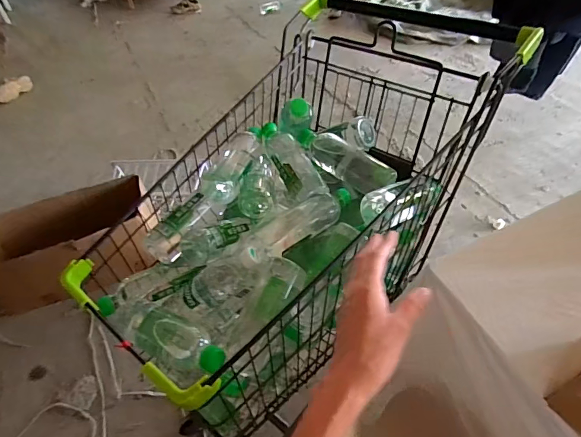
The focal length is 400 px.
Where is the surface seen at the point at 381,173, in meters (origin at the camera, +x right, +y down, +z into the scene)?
(0.160, -0.080, 0.713)

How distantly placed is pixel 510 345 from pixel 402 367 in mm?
219

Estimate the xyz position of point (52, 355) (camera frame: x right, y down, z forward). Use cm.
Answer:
(-79.0, 45.3, 134.4)

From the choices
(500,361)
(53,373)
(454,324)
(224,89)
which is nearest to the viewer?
(500,361)

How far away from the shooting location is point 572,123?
199.7cm

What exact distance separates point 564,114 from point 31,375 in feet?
8.372

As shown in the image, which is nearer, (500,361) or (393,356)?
(393,356)

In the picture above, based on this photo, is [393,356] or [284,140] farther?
[284,140]

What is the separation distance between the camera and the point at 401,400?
0.667 metres

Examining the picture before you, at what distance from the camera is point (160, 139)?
214.2cm

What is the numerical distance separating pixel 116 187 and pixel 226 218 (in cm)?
92.6

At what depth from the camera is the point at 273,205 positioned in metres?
0.731

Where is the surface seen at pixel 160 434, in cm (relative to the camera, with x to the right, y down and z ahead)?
(-35.7, 59.6, 111.6)

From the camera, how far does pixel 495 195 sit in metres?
1.681

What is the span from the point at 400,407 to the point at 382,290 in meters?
0.379

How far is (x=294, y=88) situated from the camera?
3.053ft

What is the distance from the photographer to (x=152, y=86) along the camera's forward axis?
2.612 m

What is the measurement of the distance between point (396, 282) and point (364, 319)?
46.8 centimetres

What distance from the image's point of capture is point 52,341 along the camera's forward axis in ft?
4.488

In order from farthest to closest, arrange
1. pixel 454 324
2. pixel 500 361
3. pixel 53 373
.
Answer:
pixel 53 373
pixel 454 324
pixel 500 361

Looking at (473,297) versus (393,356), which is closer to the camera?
(393,356)

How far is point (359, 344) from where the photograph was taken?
35.9 cm

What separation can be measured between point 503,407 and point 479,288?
0.160 m
